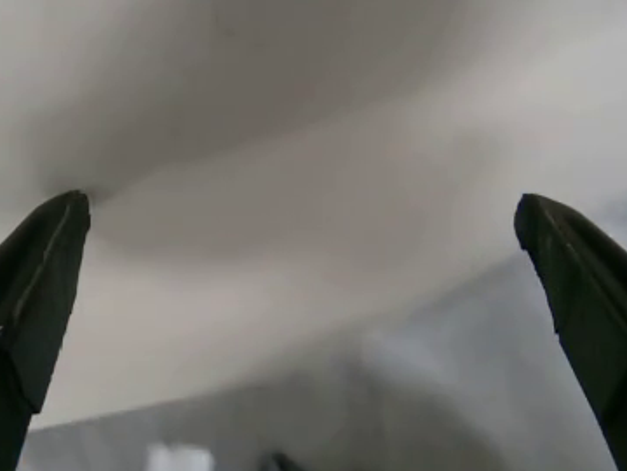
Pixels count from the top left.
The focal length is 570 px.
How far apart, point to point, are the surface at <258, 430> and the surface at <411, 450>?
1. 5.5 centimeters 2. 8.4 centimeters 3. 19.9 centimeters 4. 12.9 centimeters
3
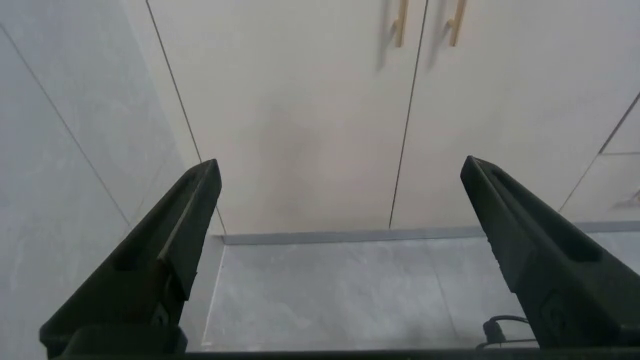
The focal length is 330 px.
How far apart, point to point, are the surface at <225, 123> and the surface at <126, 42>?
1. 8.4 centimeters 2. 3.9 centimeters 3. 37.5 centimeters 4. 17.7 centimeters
4
